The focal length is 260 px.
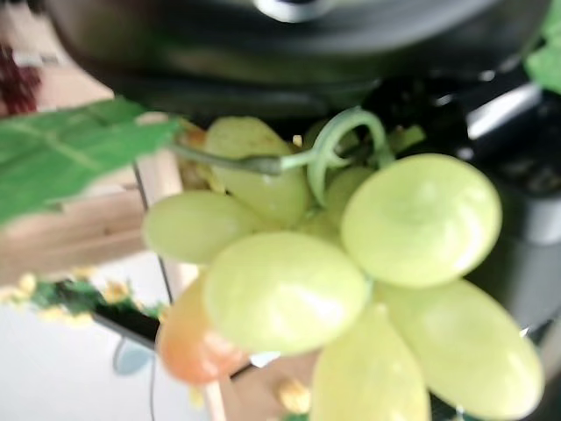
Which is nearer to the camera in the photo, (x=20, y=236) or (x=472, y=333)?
(x=472, y=333)

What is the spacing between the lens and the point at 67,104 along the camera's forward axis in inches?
15.49

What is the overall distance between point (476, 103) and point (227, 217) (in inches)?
2.29

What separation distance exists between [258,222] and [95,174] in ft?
0.13

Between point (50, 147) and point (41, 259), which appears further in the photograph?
point (41, 259)

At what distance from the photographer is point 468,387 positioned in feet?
0.18

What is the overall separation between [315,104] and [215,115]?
0.02 meters

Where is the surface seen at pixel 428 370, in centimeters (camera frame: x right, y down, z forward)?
(2.9, 3.3, 5.9)

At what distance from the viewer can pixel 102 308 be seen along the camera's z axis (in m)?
0.39

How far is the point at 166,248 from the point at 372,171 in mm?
55

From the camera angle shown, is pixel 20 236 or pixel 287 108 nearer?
pixel 287 108

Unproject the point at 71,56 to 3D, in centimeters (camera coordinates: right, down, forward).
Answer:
(-4.7, -3.4, 5.6)

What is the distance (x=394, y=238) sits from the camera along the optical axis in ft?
0.17

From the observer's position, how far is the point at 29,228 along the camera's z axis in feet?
1.43

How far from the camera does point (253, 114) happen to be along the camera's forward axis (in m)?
0.07

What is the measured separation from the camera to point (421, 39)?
4.6 cm

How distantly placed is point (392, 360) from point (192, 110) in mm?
71

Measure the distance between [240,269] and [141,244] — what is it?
0.52m

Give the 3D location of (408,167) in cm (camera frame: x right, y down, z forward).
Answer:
(2.2, -1.0, 5.1)

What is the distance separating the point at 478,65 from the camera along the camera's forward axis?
50 mm

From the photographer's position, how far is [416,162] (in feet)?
0.17
